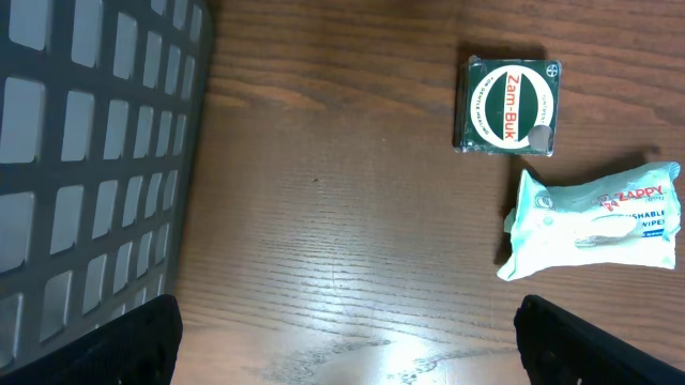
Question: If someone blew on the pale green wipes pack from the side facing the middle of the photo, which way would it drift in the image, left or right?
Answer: right

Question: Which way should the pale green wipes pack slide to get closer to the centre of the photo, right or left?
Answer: left

